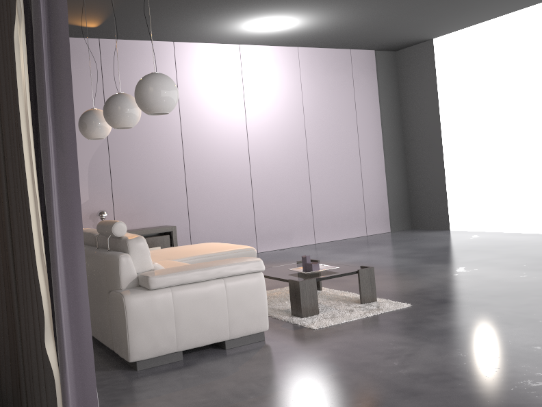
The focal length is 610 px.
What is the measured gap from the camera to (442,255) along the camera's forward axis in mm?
6905

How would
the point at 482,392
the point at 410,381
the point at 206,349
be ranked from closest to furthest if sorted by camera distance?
the point at 482,392, the point at 410,381, the point at 206,349

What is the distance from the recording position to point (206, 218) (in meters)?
8.33

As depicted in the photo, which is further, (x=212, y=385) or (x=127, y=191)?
(x=127, y=191)

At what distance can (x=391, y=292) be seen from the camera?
511cm

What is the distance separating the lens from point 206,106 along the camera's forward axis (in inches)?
329

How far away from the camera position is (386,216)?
9922 millimetres

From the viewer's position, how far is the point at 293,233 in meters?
9.03

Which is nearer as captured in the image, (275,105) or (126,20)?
(126,20)

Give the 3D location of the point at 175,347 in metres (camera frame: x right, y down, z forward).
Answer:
(-0.57, 0.85, 3.64)

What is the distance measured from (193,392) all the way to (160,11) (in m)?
4.79

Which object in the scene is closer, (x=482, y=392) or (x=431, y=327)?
(x=482, y=392)

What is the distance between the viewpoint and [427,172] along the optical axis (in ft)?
32.0

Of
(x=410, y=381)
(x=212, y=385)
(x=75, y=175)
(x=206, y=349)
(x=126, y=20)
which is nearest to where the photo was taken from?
(x=75, y=175)

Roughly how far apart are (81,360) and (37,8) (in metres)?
1.08

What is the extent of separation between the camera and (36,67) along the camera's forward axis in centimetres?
185

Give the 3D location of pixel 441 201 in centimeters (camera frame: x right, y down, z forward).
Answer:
(269, -4, 957)

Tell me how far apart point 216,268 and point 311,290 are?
0.97m

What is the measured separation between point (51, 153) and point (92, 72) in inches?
241

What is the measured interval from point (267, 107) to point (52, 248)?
7.19 metres

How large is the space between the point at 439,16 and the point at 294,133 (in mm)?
2626

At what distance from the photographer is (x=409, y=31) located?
341 inches

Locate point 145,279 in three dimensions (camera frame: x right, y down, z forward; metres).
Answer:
(-0.74, 0.45, 3.60)
